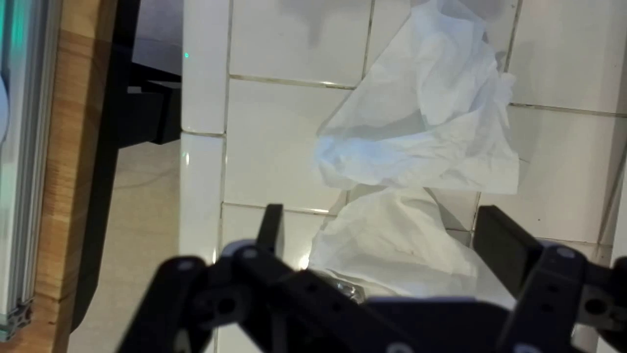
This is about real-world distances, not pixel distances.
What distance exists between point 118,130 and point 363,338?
0.477 metres

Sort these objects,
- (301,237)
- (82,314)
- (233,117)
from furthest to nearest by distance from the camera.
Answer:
(82,314)
(301,237)
(233,117)

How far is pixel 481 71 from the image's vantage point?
0.255 metres

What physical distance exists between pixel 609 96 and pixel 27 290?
61.4cm

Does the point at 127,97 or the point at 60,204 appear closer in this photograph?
the point at 60,204

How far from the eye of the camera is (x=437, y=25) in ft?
0.851

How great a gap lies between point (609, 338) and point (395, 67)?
0.224m

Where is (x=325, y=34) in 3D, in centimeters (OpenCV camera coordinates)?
(0.8, -11.4, 28.7)

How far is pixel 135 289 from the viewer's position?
1.394m

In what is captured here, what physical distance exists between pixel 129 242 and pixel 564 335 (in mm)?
1483

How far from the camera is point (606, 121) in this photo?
0.960 feet

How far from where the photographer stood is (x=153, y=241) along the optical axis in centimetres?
134.0

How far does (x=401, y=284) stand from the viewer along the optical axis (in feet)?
1.007

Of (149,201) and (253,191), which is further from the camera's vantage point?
(149,201)

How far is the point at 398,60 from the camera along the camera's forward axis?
0.285 m

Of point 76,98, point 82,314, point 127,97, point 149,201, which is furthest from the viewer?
point 149,201

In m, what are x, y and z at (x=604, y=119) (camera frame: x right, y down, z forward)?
(0.235, -0.047, 0.292)

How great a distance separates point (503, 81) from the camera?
261 millimetres

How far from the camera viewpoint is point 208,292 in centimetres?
10.7

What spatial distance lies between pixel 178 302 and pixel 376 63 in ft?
0.812

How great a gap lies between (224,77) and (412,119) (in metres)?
0.159

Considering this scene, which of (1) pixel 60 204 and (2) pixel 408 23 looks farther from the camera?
(1) pixel 60 204

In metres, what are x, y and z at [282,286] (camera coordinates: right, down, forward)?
(-0.008, 0.028, 0.091)
